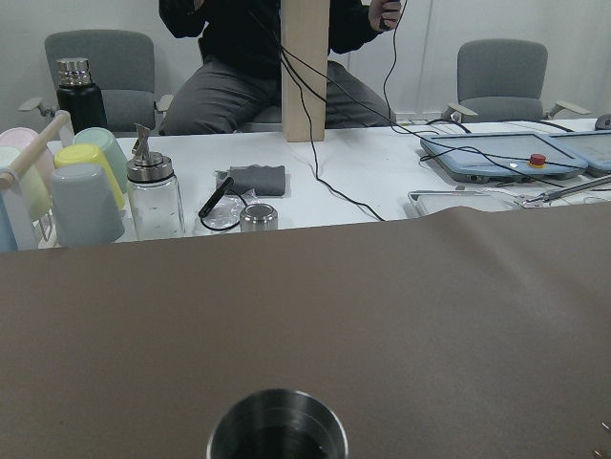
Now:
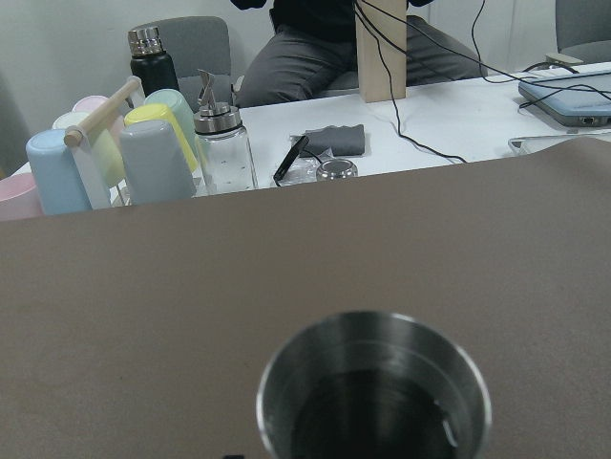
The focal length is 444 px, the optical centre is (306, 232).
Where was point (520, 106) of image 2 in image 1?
[421, 159]
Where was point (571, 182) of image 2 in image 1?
[448, 245]
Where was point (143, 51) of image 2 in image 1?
[72, 82]
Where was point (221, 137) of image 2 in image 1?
[153, 185]
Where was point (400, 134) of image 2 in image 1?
[317, 177]
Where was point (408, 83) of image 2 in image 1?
[326, 126]
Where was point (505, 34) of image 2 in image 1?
[415, 80]
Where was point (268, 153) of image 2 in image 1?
[193, 188]
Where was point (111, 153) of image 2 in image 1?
[37, 187]
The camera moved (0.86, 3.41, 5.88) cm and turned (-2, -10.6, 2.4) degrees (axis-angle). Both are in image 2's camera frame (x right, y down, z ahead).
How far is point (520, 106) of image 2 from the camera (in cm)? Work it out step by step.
Same point in image 1: (421, 159)
Lens distortion: small
Corrected for the turn = (421, 159) rotated by (2, 10.6, -2.4) degrees = (511, 130)
Disparity in y = 130 - 106 = 24 px
Pixels from centre = 130 - 232 = -102 px
Depth = (focal length * move down - pixels from centre * move ahead) / disparity = (444 * 3.41 - (-102) * 5.88) / 24 = (1514.04 - (-599.76)) / 24 = 2113.8 / 24 = 88.1 cm
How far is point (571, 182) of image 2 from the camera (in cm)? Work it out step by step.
Same point in image 1: (448, 245)
Lens distortion: small
Corrected for the turn = (448, 245) rotated by (2, 10.6, -2.4) degrees = (546, 222)
Disparity in y = 222 - 182 = 40 px
Pixels from centre = 222 - 232 = -10 px
Depth = (focal length * move down - pixels from centre * move ahead) / disparity = (444 * 3.41 - (-10) * 5.88) / 40 = (1514.04 - (-58.8)) / 40 = 1572.84 / 40 = 39.3 cm
